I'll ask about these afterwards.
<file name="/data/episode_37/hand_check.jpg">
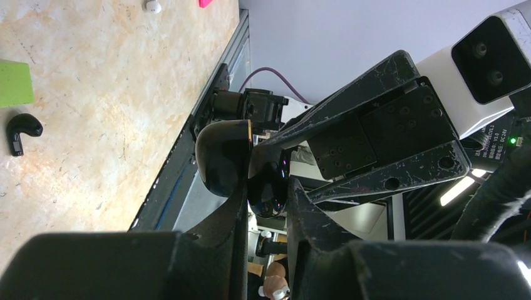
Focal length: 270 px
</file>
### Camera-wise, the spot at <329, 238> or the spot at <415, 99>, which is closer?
spot at <329, 238>

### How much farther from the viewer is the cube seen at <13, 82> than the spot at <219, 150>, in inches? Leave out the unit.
1.0

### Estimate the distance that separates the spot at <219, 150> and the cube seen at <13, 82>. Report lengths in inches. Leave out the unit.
5.4

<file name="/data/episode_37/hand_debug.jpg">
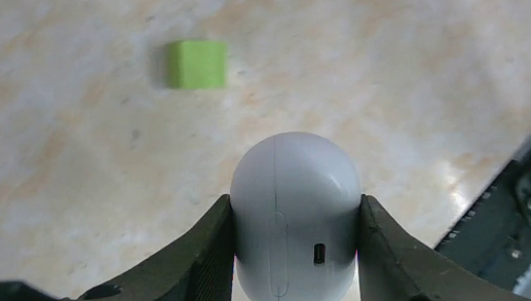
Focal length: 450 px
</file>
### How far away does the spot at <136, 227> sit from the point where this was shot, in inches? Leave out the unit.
10.3

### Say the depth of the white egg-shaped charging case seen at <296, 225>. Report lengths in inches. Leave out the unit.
5.0

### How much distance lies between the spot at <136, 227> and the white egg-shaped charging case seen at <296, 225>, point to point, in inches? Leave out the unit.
6.3

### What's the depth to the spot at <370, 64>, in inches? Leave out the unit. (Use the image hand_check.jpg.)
30.0

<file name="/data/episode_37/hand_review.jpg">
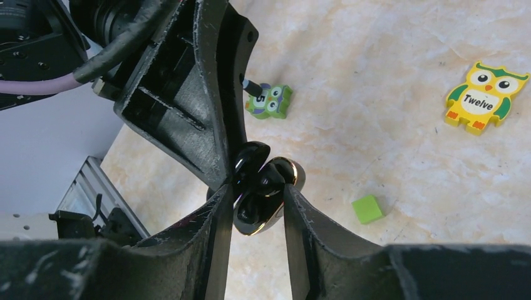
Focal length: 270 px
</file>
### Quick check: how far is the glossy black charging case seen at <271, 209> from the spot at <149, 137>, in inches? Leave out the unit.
3.3

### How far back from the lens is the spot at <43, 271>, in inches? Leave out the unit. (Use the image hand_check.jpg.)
1.2

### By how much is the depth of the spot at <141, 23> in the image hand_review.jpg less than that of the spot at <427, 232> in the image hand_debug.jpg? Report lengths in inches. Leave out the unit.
8.5

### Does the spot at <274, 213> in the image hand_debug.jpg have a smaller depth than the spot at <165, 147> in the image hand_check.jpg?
yes

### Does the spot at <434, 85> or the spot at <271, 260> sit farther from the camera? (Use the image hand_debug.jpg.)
spot at <434, 85>

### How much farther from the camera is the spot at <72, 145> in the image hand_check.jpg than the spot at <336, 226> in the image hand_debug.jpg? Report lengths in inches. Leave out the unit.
4.5

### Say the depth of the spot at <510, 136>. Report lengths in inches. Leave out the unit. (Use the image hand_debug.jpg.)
16.1

